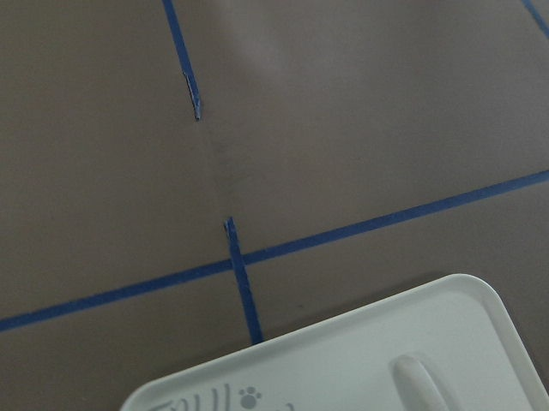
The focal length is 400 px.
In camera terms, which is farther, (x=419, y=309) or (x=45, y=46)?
(x=45, y=46)

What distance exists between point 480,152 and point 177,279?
0.304 m

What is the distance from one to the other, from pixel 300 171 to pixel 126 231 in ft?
0.530

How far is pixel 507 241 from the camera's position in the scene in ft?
1.159

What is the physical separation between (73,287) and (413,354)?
27.7 centimetres

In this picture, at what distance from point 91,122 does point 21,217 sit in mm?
106

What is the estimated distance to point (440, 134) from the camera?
38.6 cm

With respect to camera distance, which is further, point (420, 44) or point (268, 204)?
point (420, 44)

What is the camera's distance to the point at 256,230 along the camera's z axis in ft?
1.134

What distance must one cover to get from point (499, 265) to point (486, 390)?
0.340ft

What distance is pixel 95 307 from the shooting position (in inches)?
12.54

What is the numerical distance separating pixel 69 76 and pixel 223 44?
154 millimetres

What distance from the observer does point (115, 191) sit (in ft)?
1.154

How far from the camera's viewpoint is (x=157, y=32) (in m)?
0.413

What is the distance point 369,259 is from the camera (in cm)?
34.1

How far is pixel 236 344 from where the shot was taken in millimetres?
313

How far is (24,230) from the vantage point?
337 mm

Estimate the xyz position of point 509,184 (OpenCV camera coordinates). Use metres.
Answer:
(0.218, -0.022, 0.372)

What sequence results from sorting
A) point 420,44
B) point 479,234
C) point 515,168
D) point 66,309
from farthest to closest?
point 420,44, point 515,168, point 479,234, point 66,309

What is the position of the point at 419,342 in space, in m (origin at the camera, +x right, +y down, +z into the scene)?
(0.115, 0.108, 0.319)

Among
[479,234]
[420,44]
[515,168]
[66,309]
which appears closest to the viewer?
[66,309]

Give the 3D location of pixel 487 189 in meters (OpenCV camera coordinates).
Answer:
(0.197, -0.017, 0.369)

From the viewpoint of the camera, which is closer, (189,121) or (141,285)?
(141,285)
